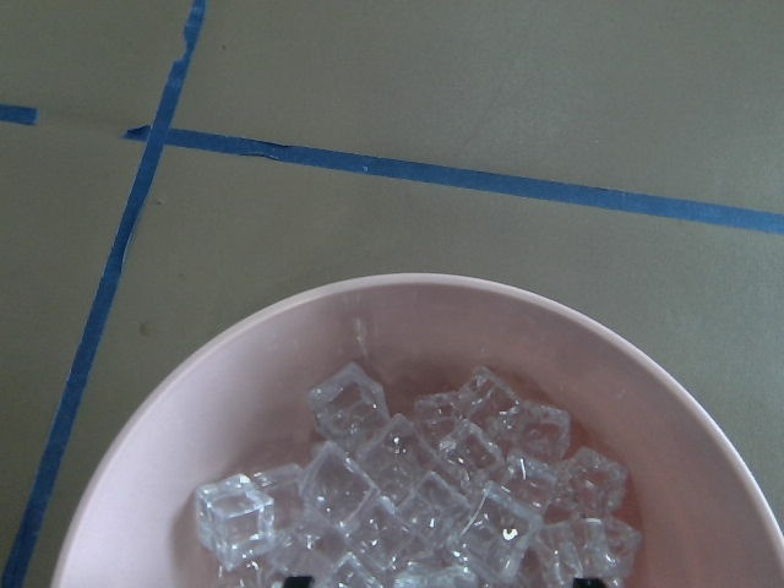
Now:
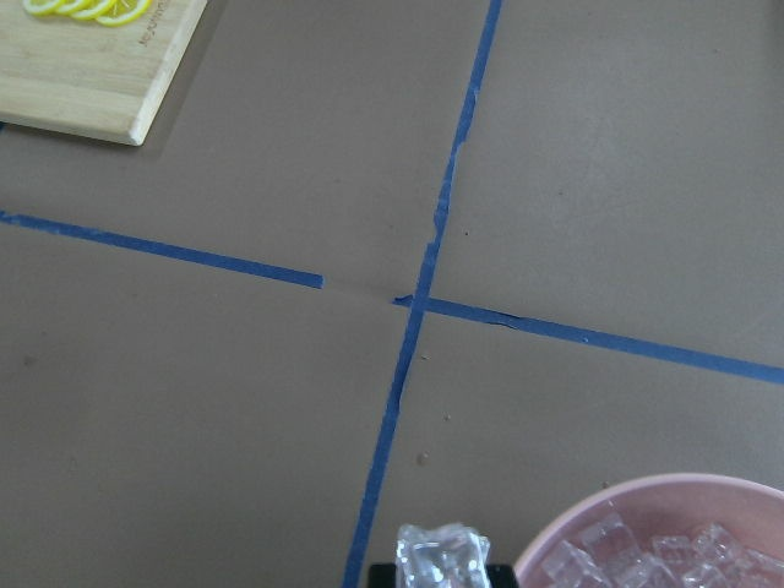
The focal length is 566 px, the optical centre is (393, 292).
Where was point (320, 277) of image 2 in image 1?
[33, 111]
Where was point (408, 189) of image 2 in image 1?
out of view
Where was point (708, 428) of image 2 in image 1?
[510, 266]
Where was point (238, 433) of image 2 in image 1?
out of view
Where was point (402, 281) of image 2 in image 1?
[138, 109]
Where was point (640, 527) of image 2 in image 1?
[384, 378]
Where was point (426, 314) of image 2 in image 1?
[166, 148]
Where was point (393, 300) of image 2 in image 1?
[125, 134]
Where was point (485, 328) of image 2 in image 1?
[239, 162]
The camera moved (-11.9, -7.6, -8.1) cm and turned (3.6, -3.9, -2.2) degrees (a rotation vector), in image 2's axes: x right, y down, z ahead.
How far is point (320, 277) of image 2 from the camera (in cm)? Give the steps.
In image 1: (33, 111)
Lens distortion: small
With the camera's turn undone = (33, 111) rotated by (-3.6, 3.9, 2.2) degrees = (97, 144)
Shift in x = 97 - 320 = -223 px
Pixels from centre = 97 - 393 = -296 px
Depth = (focal length * move right - pixels from centre * move ahead) / shift = (566 * (-11.9) - (-296) * (-8.1)) / (-223) = (-6735.4 - 2397.6) / (-223) = -9133 / (-223) = 41.0 cm
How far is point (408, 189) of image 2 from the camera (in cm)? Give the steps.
In image 1: out of view, so can't triangulate
Depth: about 42.4 cm
